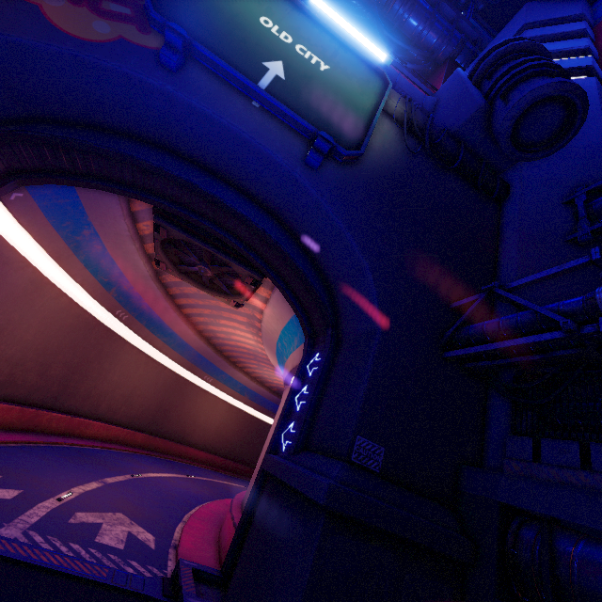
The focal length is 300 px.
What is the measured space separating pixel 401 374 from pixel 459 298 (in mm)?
4218

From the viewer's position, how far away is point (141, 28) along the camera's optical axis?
29.5ft

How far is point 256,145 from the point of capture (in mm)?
9602

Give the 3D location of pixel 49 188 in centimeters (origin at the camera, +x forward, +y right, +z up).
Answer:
(1216, -1016, 454)

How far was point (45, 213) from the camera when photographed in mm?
13141

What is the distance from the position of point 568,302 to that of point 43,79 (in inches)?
588

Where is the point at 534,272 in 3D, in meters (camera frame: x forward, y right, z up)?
(11.40, 8.85, 1.09)

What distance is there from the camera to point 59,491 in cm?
1203

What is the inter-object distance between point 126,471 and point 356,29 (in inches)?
1031

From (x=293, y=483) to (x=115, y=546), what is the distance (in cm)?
694

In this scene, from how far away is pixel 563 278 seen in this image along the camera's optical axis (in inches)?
432

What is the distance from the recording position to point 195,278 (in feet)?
60.2

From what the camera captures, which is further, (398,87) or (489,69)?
(398,87)

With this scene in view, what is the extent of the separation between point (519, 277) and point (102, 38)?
612 inches

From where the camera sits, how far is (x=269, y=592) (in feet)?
22.4

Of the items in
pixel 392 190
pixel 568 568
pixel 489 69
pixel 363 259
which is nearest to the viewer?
pixel 568 568

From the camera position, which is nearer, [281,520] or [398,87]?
[281,520]

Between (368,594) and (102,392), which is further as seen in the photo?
(102,392)

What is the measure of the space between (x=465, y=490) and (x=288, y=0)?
17575mm

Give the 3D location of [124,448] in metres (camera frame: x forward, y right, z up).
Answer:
(25.83, -15.13, -12.63)

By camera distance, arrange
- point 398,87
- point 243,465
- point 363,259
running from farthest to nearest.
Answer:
1. point 243,465
2. point 398,87
3. point 363,259

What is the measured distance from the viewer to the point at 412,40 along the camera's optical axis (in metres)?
32.1

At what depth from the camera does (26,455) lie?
1449cm
